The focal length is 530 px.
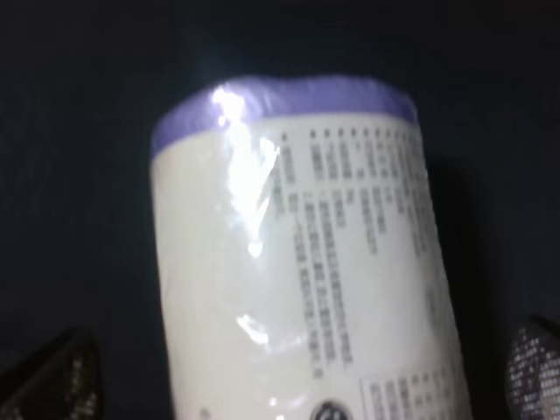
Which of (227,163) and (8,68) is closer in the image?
(227,163)

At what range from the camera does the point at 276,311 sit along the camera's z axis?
0.338 ft

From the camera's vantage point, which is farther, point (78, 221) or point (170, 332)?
point (78, 221)

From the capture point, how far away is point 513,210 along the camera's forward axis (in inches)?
6.51

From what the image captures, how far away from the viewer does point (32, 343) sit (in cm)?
16.3

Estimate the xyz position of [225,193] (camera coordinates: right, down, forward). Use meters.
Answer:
(-0.012, -0.004, 0.108)

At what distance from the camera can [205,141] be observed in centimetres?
11.1

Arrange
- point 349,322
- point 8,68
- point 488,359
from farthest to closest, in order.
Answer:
1. point 8,68
2. point 488,359
3. point 349,322

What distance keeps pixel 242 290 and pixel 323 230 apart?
0.065 ft

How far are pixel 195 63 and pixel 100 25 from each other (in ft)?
0.12

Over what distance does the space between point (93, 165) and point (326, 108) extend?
3.68 inches

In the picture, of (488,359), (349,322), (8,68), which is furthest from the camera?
(8,68)

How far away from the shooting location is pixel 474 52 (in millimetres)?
175

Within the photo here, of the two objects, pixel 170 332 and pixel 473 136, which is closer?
pixel 170 332

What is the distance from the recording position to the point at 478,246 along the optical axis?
0.16 m

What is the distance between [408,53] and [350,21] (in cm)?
2.2

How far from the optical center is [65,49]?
0.18 m

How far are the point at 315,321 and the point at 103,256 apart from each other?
9.0 cm

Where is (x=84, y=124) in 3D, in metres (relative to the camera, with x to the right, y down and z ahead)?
(-0.064, -0.028, 0.175)

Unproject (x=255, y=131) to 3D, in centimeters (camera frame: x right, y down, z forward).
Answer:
(-0.5, -1.6, 10.9)

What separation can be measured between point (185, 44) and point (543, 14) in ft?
0.39

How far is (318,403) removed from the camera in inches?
3.93

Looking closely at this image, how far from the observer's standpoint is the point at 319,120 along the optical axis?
0.11 m
